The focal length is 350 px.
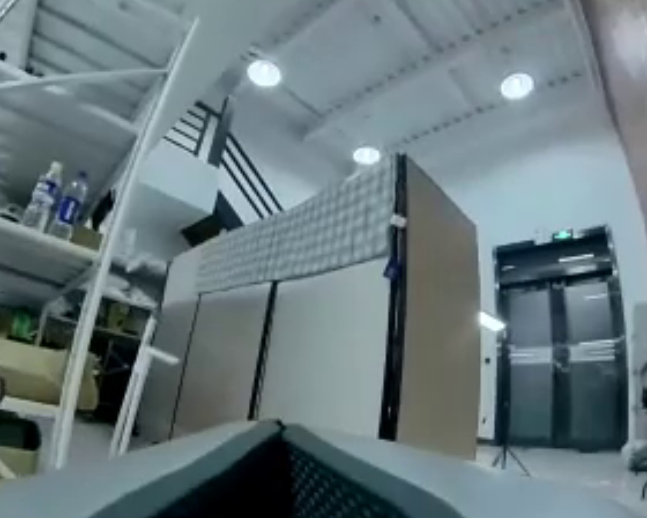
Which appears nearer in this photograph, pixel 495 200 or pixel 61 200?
pixel 61 200

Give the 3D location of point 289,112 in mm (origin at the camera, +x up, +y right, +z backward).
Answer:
(3010, -649, -6784)

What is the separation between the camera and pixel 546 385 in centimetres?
473.4

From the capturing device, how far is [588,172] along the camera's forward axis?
4.958m

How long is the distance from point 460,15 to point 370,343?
546.6cm

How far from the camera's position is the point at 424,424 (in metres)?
1.346

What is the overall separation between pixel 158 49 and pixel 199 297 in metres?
1.996

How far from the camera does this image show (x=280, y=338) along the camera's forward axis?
6.073ft

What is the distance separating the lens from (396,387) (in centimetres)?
124.8

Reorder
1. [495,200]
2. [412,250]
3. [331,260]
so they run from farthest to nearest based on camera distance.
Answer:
[495,200] > [331,260] > [412,250]

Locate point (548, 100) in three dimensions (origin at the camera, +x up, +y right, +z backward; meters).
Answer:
(2.798, 4.117, -5.503)

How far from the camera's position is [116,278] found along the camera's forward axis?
13.426 feet

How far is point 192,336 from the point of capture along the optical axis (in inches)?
101.61

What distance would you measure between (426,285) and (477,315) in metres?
0.642

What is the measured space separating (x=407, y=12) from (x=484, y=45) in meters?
1.280

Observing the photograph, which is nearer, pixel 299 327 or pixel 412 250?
pixel 412 250

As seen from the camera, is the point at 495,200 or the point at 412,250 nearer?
the point at 412,250

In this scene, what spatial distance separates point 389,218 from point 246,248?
4.108ft

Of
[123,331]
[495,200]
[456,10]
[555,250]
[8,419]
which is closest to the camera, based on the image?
[8,419]

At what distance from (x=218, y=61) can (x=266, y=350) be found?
1.763 metres

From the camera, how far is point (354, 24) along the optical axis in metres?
4.851

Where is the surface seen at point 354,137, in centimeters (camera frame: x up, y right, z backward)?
(261.8, 70.1, -732.3)

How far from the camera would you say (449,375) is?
1562 mm
